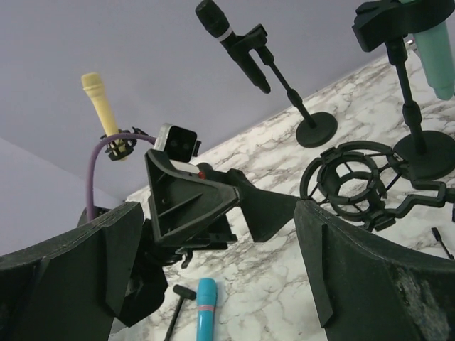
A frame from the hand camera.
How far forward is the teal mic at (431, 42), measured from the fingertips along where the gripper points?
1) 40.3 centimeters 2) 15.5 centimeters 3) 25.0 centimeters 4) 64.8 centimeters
3) 25.0 centimeters

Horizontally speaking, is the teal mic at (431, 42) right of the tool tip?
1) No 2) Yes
2) Yes

